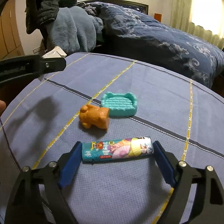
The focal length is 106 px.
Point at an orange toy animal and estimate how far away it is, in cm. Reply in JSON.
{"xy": [94, 118], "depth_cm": 12.0}
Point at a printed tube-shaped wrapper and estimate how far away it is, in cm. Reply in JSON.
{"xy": [116, 147], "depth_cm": 10.9}
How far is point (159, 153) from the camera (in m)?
0.094
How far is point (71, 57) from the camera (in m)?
0.293
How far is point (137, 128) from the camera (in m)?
0.136
